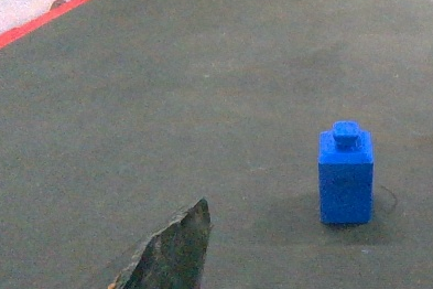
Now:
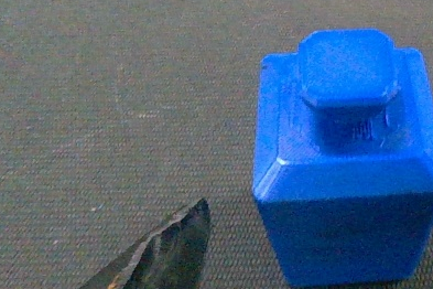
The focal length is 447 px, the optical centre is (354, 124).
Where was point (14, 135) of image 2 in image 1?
[207, 174]
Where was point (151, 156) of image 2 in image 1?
[265, 182]
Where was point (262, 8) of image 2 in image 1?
[311, 130]
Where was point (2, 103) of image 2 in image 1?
[199, 163]
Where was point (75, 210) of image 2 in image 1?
[236, 198]
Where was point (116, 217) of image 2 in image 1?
[253, 201]
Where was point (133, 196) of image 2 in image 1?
[259, 195]
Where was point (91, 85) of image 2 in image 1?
[236, 157]
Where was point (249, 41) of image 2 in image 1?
[305, 143]
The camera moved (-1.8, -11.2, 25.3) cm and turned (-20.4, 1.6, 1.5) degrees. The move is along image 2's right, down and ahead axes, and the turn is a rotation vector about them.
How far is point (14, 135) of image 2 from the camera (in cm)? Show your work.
Same point in image 1: (207, 174)
Lens distortion: small
Without the rotation = (207, 174) rotated by (20.4, -1.6, -1.5) degrees = (189, 16)
Disparity in x = 189 − 14 = 175 px
Pixels from centre = 189 − 354 = -165 px
Depth = (focal length × move right − pixels from centre × move ahead) / disparity = (447 × (-1.8) − (-165) × 25.3) / 175 = (-804.6 − (-4174.5)) / 175 = 3369.9 / 175 = 19.3 cm
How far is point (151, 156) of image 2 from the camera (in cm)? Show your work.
Same point in image 1: (265, 182)
Lens distortion: small
Without the rotation = (265, 182) rotated by (20.4, -1.6, -1.5) degrees = (250, 23)
Disparity in y = 23 − 156 = -133 px
Pixels from centre = 23 − 124 = -101 px
Depth = (focal length × move down − pixels from centre × move ahead) / disparity = (447 × (-11.2) − (-101) × 25.3) / (-133) = (-5006.4 − (-2555.3)) / (-133) = -2451.1 / (-133) = 18.4 cm
